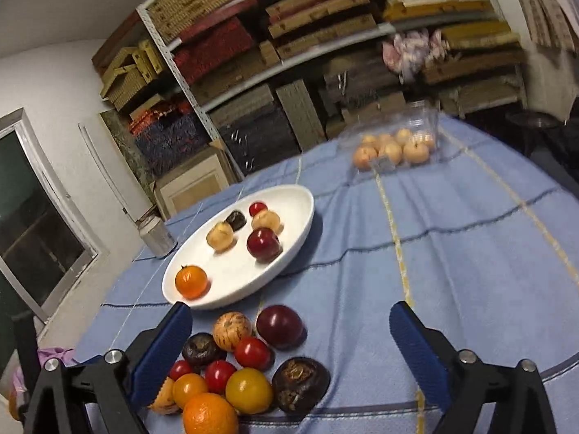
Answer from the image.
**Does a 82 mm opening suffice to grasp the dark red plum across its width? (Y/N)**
Y

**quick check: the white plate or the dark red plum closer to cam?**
In this photo, of the white plate and the dark red plum, the one closer to the camera is the dark red plum.

